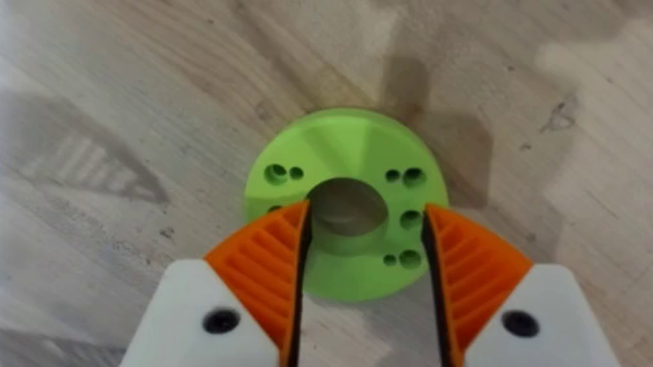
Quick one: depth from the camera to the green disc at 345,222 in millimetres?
Somewhere near 225 mm.

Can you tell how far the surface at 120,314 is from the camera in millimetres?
268 mm, roughly.

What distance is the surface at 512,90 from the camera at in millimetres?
Roughly 193 mm.

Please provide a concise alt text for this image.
A lime-green disc with a large central hole lies between two orange gripper fingers on a wooden surface.

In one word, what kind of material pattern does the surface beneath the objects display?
Woodgrain

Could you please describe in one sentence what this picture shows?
The picture shows a view looking down past a gripper's two orange and white fingers at a round, bright green part with several holes, resting on a pale wood-look surface with shadows across it.

